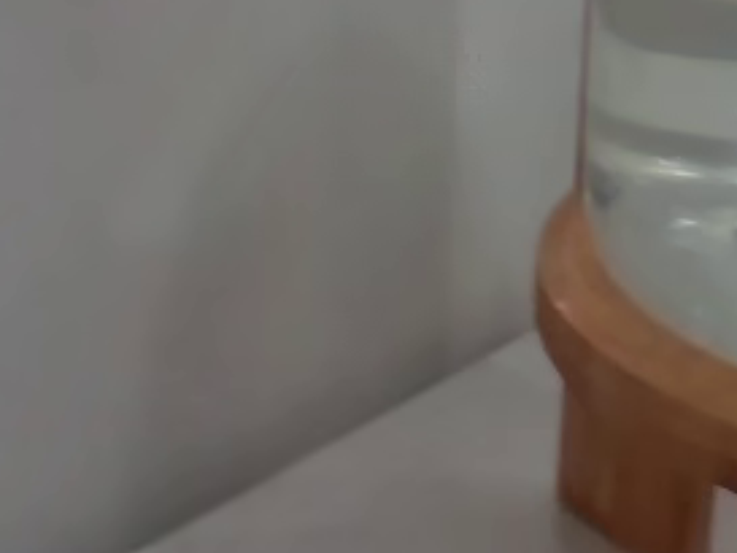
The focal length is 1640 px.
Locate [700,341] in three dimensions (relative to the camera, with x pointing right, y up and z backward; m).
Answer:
(0.053, -0.010, -0.263)

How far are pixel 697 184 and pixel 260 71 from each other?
0.149 meters

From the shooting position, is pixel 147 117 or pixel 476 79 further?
pixel 476 79

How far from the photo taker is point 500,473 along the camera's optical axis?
42.2 cm

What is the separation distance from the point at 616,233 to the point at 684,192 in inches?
0.85

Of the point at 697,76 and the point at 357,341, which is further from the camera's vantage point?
the point at 357,341

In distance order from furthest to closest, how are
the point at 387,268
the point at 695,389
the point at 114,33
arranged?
the point at 387,268 → the point at 114,33 → the point at 695,389

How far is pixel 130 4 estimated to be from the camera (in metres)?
0.349

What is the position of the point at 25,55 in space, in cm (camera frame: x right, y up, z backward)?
(-6.9, 4.5, -33.4)

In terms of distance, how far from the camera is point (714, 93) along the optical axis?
0.835 ft

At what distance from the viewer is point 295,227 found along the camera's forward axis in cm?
41.1

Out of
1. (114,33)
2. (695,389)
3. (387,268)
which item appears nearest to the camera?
(695,389)

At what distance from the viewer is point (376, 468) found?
1.394 feet

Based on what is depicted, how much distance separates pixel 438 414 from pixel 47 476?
4.55 inches

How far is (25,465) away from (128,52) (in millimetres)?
94

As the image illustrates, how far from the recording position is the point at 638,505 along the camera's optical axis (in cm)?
38.3

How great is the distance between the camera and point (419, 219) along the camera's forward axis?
44.9 centimetres

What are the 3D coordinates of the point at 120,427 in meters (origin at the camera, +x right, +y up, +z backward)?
(-0.057, -0.035, -0.389)

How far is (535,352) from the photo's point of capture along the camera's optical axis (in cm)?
48.1

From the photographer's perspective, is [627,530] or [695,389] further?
[627,530]

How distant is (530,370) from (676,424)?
21.9 cm

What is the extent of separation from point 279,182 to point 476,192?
0.266ft

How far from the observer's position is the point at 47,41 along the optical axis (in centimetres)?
33.6
